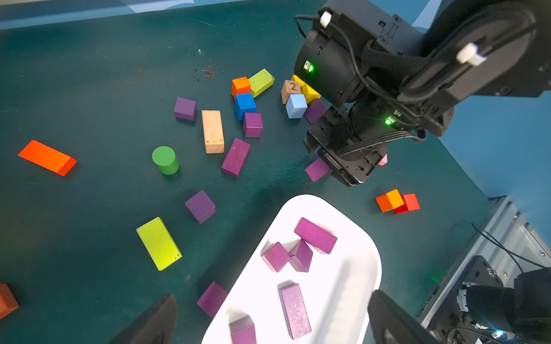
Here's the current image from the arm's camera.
[INFO] viewer distance to pixel x=335, y=222: 28.9 centimetres
[INFO] distance pixel x=378, y=259 to pixel x=152, y=173: 34.4 centimetres
[INFO] pixel x=346, y=234 camera depth: 29.1 centimetres
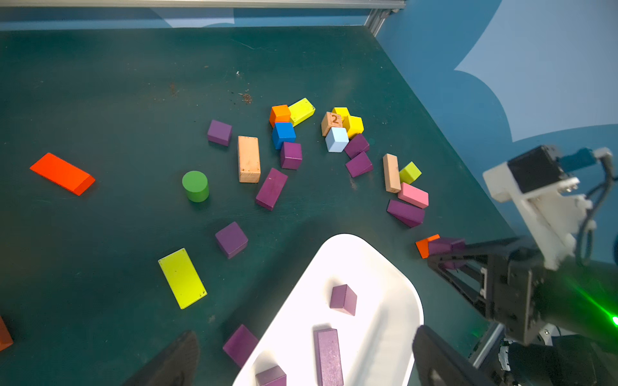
[INFO] viewer distance to pixel x=249, y=206: 31.7 centimetres
[INFO] distance pixel x=216, y=315 to pixel x=249, y=206: 13.6 centimetres
[INFO] pixel x=128, y=116 camera depth: 30.4 centimetres
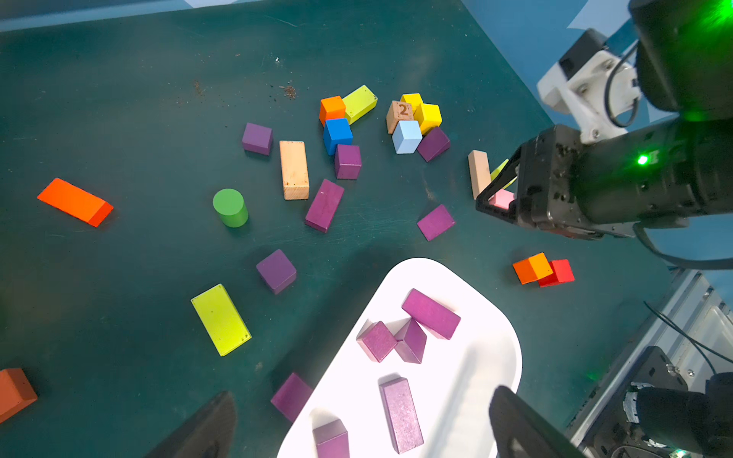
[INFO] viewer distance to pixel x=331, y=140: 32.3 centimetres
[INFO] distance pixel x=191, y=63 to pixel x=331, y=140: 20.9 centimetres
[INFO] pixel x=662, y=195 camera depth: 14.3 centimetres
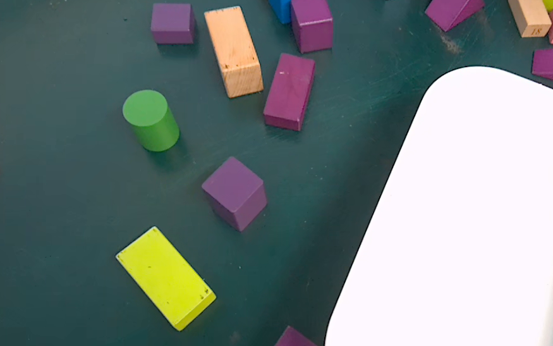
[INFO] viewer distance to pixel x=521, y=121: 28.5 centimetres
[INFO] distance pixel x=521, y=121 to pixel x=513, y=298: 11.9 centimetres
[INFO] pixel x=246, y=153 camera depth: 33.4 centimetres
